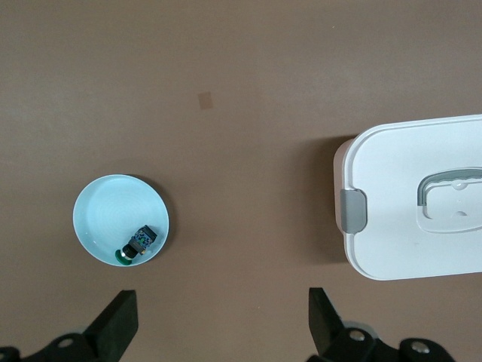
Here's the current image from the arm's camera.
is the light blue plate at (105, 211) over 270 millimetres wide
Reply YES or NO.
NO.

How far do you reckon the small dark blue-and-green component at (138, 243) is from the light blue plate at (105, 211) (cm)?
Close to 9.5 centimetres.

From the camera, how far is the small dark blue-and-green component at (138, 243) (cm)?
Somewhere near 55.7 centimetres.

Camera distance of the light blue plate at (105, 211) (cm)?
It's 57.7 centimetres away.

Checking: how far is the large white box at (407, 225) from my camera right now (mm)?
Estimated at 431 millimetres.

